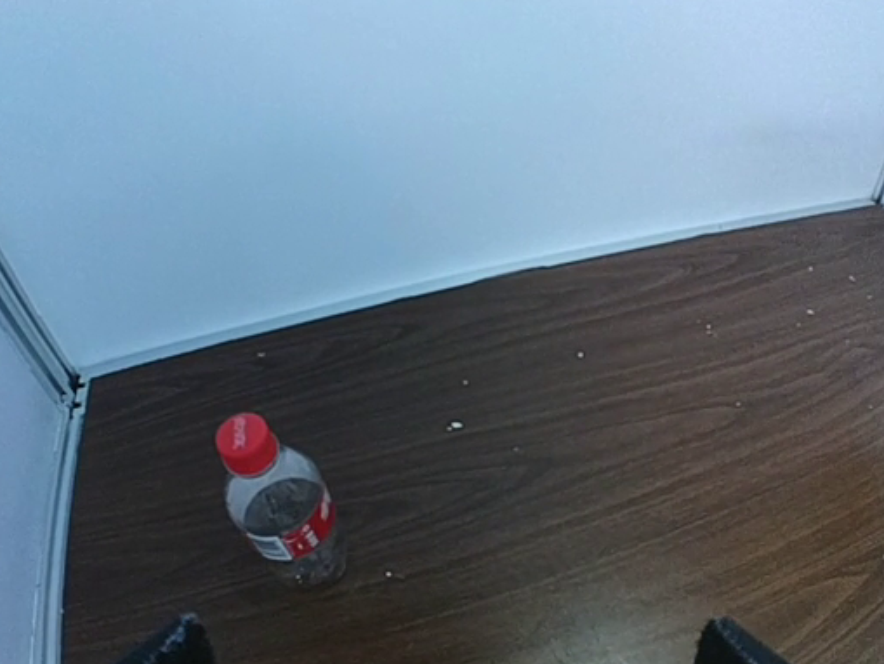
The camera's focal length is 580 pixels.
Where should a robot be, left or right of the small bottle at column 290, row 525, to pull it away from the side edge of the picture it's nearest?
right
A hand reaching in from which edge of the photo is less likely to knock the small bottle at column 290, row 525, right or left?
right
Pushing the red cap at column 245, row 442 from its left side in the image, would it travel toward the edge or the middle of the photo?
the middle
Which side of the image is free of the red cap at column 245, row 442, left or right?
right
